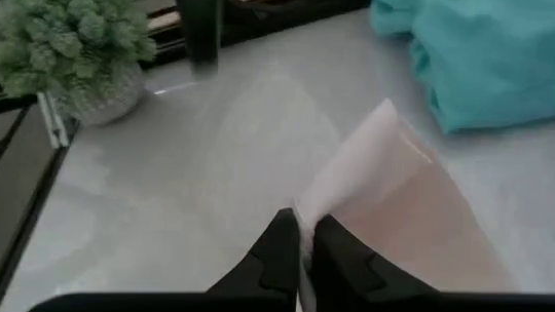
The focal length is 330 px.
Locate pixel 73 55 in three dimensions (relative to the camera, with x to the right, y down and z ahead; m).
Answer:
(-0.199, -0.098, 0.322)

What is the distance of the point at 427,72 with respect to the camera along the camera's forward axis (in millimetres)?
273

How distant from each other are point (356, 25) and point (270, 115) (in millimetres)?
158

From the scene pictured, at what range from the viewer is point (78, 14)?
1.059 feet

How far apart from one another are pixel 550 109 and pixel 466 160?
0.070 metres

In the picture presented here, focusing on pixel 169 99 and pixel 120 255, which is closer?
pixel 120 255

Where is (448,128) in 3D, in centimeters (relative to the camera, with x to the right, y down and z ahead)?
(12.9, -2.0, 25.5)

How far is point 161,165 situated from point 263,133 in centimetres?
10.4

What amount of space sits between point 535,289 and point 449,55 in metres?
0.161

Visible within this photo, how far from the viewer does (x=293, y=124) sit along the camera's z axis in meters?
0.312

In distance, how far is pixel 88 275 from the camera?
0.261 metres

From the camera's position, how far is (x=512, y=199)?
217 mm

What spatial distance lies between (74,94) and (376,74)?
0.315 meters

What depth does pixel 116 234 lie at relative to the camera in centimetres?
28.1

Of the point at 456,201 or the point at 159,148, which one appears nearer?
the point at 456,201

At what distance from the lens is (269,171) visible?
284mm

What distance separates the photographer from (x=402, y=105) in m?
0.295

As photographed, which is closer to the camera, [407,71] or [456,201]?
[456,201]

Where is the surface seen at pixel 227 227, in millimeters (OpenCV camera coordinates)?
(-39, 56, 258)

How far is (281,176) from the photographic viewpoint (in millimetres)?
277

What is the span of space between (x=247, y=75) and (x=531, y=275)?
308 millimetres
